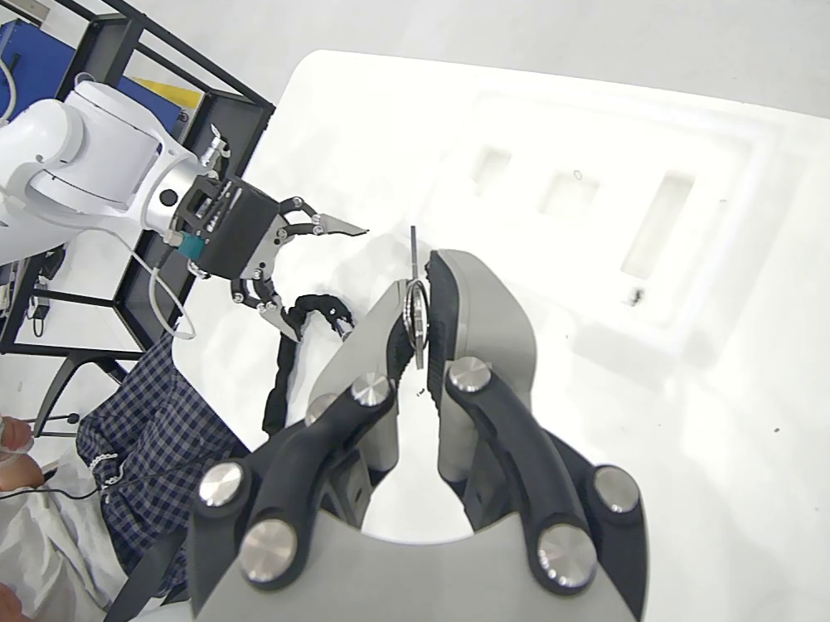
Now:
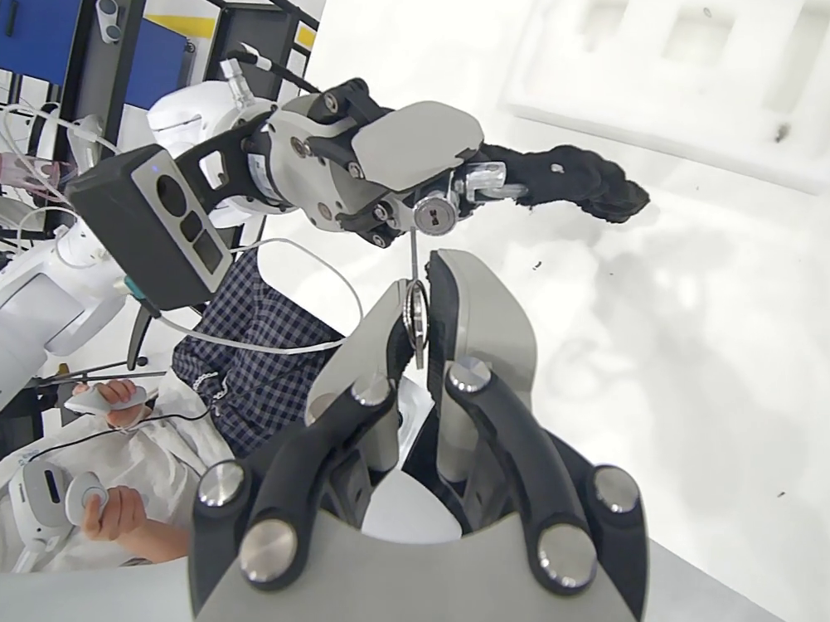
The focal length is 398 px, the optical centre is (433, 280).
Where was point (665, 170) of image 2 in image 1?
[540, 315]
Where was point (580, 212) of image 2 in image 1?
hidden
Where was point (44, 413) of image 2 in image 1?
out of view
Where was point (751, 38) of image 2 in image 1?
[615, 203]
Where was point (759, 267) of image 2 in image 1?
[619, 425]
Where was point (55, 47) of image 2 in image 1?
hidden
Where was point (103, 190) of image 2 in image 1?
moved
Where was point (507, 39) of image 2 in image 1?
[417, 171]
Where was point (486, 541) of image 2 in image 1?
on the gripper
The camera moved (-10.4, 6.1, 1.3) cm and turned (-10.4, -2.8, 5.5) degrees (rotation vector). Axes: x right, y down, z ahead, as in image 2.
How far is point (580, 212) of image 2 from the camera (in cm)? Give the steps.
Match in image 1: hidden, so can't triangulate
Estimated depth ≈ 42.8 cm
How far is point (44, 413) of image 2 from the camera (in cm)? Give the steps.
Match in image 1: out of view, so can't triangulate
Estimated depth ≈ 185.0 cm
